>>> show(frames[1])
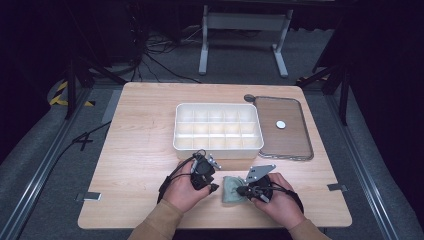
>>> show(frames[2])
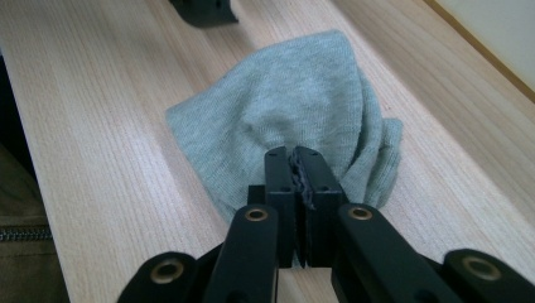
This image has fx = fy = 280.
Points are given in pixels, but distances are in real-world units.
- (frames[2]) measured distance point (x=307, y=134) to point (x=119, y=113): 9.8 centimeters
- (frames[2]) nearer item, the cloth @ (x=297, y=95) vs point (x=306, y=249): point (x=306, y=249)
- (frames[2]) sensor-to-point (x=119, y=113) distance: 13.6 centimeters
